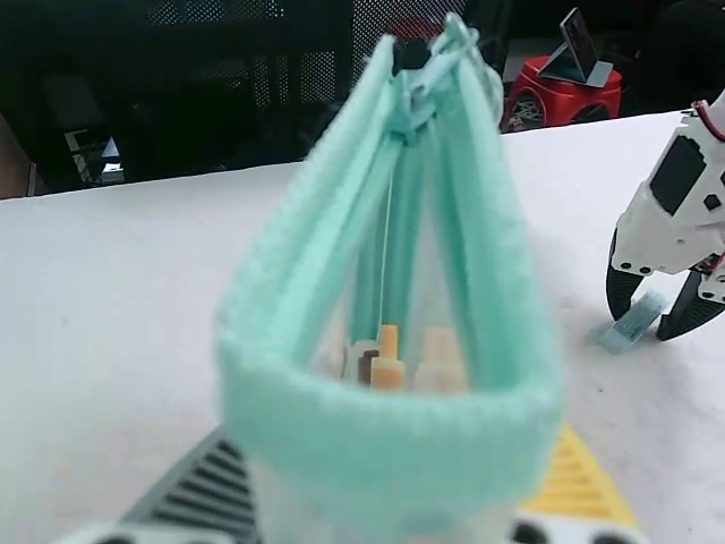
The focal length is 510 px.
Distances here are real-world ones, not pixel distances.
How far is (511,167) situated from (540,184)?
1.60 inches

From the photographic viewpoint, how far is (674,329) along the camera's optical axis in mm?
319

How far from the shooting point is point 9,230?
421 mm

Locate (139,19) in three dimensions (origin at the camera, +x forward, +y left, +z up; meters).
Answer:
(0.526, 0.230, 0.260)

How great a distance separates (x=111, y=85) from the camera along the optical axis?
23.07 inches

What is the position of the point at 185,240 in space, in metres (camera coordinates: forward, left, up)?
(0.416, 0.145, 0.026)

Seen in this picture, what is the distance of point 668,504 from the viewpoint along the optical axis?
0.832 feet

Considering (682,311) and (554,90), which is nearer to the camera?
(682,311)

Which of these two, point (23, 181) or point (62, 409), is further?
point (23, 181)

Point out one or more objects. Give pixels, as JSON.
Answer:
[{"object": "pouch", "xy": [384, 418]}]

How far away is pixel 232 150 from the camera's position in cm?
67.0

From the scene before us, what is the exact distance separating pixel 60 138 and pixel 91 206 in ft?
4.323

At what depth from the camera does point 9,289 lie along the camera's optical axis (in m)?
0.369

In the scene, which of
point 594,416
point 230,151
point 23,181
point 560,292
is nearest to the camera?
point 594,416

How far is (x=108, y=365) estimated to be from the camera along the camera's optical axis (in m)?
0.318

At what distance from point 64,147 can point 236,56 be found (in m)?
1.240

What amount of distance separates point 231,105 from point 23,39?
3.573ft

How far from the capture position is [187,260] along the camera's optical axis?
0.397 metres
